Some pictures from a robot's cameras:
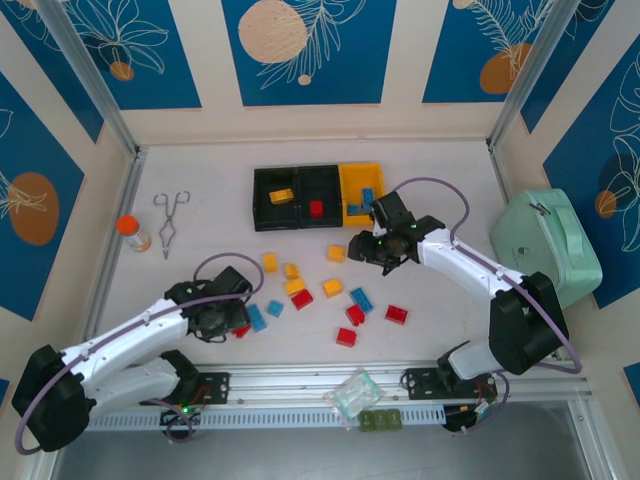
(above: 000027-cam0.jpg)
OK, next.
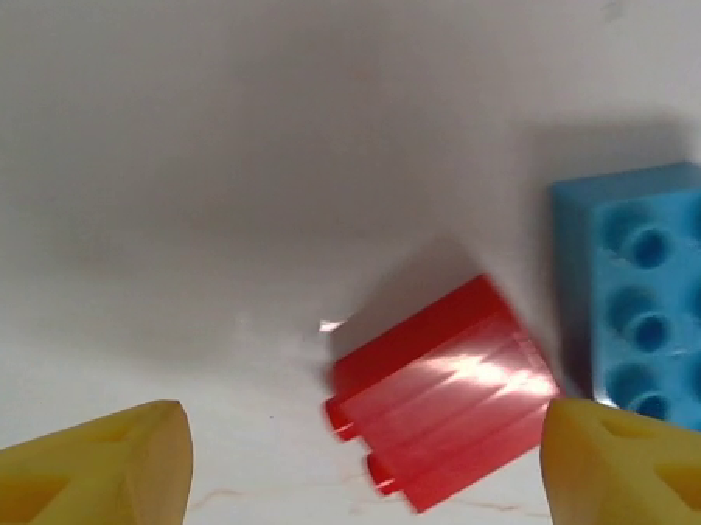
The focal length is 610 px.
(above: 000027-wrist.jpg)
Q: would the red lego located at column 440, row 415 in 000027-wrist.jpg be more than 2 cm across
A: Yes.
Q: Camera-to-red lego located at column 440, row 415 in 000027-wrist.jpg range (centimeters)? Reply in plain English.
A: The red lego located at column 440, row 415 in 000027-wrist.jpg has a depth from the camera of 11.9 cm.
